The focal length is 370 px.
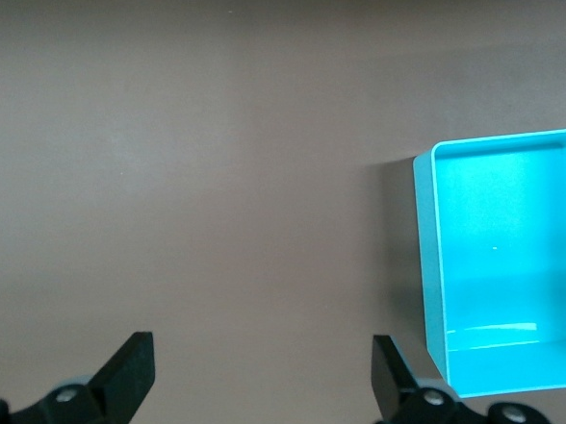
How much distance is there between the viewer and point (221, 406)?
57.3 cm

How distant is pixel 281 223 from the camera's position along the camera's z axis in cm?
55.0

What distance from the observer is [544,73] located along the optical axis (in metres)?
0.52

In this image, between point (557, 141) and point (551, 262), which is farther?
point (551, 262)

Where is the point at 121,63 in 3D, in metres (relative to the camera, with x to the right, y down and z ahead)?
(-0.233, -0.215, 0.538)

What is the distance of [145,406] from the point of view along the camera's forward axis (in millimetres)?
575

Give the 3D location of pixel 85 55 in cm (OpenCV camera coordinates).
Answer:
(-28.7, -22.8, 53.8)

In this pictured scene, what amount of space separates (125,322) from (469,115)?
59.5 centimetres

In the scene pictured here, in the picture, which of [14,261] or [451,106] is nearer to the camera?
[451,106]

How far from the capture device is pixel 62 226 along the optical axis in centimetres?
55.9

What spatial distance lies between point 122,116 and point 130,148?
1.86 inches

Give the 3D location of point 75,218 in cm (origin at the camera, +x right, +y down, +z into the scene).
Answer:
(-30.9, 1.0, 55.8)

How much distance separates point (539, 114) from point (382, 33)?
258mm

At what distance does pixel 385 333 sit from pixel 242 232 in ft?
0.86

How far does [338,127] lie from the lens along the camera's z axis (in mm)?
537

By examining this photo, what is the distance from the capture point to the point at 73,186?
554 mm

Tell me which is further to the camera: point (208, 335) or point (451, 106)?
point (208, 335)

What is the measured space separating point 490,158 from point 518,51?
158mm

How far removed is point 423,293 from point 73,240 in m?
0.53

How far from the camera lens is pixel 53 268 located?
564 mm

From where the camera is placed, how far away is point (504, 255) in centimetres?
54.3
